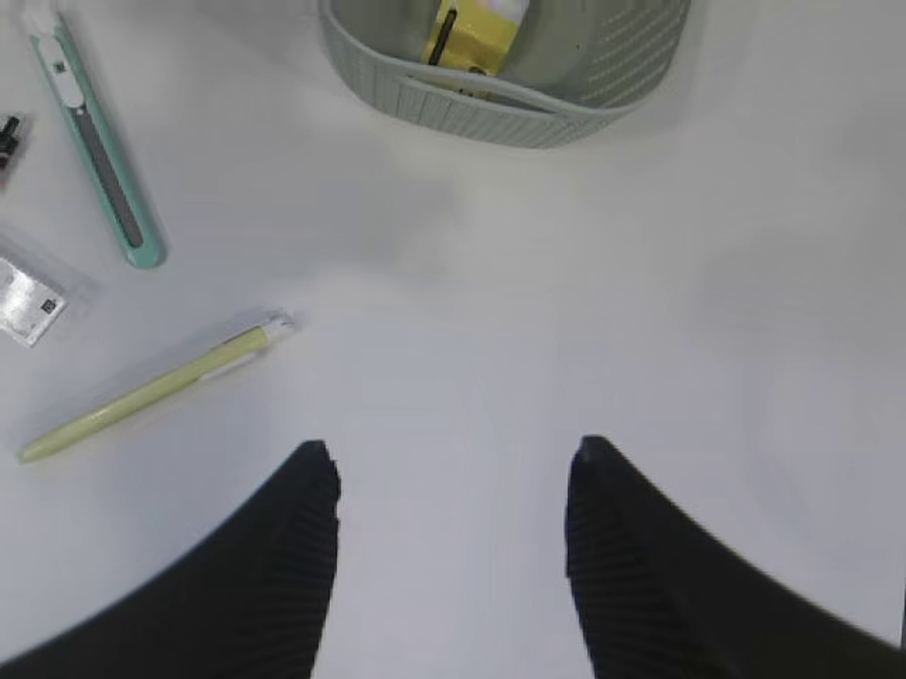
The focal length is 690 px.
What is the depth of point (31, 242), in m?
0.320
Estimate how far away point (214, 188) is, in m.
0.335
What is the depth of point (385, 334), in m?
0.344
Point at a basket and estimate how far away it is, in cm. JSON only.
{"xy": [586, 60], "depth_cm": 36.7}
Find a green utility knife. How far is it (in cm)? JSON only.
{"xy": [115, 183], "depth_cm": 32.0}
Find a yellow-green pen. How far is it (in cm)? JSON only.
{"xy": [241, 350], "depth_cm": 31.9}
